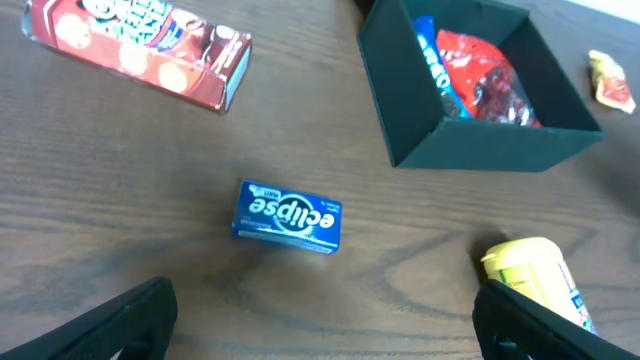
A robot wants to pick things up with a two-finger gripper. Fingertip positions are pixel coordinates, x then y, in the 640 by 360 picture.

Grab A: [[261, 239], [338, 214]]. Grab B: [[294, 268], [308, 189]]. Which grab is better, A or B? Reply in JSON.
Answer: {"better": "B", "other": "finger_hits_object"}

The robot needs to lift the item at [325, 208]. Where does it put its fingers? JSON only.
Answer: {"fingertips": [[279, 261], [291, 188]]}

